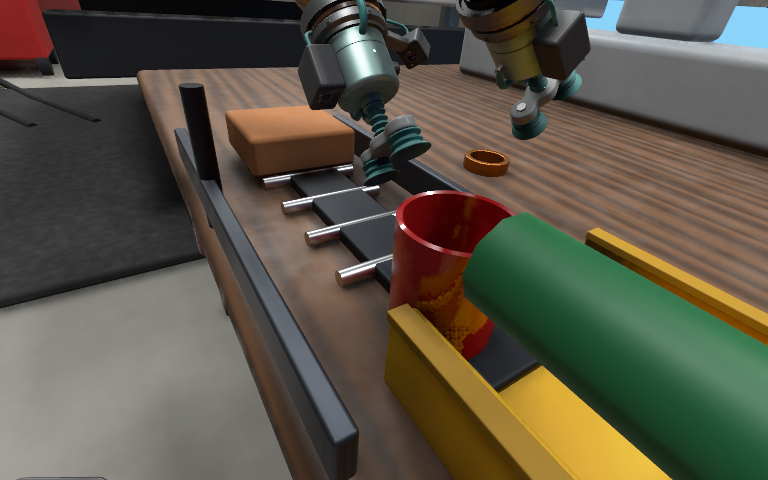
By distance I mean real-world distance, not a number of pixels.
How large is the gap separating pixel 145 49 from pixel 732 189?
171.9cm

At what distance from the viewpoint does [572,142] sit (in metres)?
0.745

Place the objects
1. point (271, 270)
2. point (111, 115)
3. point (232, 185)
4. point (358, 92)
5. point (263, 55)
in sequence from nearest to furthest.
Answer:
1. point (358, 92)
2. point (271, 270)
3. point (232, 185)
4. point (263, 55)
5. point (111, 115)

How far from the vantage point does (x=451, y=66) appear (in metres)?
1.513

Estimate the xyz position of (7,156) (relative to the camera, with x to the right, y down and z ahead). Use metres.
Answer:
(-2.361, -0.524, 2.331)

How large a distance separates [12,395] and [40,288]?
45.3 cm

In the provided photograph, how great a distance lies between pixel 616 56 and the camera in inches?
35.85

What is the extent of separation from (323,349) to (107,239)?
185.9 centimetres

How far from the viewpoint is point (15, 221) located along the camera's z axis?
1.747 m

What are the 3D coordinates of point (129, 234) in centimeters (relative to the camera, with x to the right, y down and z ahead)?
(-118.1, -2.6, 172.6)

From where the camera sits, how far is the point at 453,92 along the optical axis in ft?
3.529

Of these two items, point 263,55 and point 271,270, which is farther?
point 263,55

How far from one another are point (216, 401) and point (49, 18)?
4.326 ft

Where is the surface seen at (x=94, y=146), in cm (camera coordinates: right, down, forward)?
(-199.8, -64.5, 256.6)

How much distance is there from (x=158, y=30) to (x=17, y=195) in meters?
1.364

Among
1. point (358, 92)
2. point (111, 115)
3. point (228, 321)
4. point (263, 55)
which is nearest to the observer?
point (358, 92)

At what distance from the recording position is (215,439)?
1.038 m

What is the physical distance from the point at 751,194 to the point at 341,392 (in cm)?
71.2

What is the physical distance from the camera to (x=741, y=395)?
0.115 feet

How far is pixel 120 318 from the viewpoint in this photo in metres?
1.378

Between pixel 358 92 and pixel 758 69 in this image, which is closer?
pixel 358 92

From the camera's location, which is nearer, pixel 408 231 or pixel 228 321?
pixel 408 231

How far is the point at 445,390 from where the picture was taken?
185 millimetres
